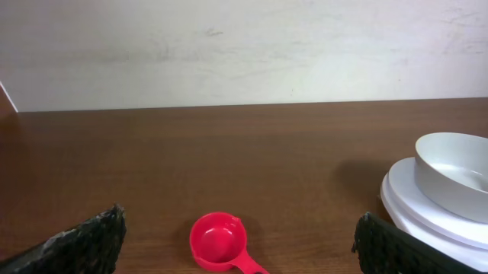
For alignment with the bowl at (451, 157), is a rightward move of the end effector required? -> yes
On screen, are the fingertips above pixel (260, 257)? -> yes
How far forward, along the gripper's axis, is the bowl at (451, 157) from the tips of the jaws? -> ~204 mm
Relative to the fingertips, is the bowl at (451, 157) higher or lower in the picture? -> higher
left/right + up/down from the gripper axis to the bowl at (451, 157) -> right by 270 mm, down by 90 mm
